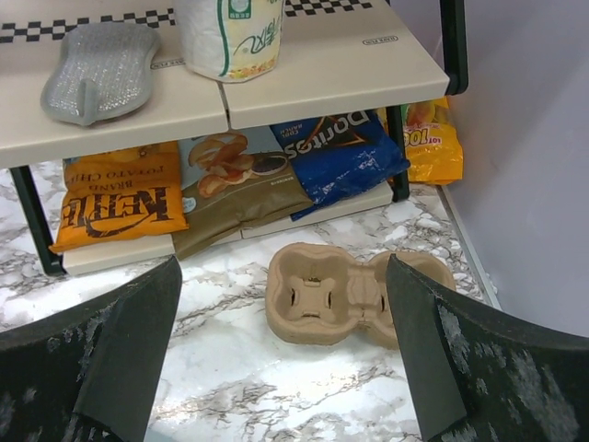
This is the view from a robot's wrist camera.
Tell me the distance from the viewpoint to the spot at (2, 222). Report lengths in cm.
51.4 cm.
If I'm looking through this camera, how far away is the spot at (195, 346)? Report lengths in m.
0.441 m.
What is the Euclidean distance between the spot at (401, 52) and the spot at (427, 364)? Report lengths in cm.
38.0 cm.
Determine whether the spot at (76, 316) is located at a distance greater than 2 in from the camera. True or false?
True.
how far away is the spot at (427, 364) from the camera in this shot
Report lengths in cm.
10.4 cm.
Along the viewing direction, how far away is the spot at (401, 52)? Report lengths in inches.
15.6 in.
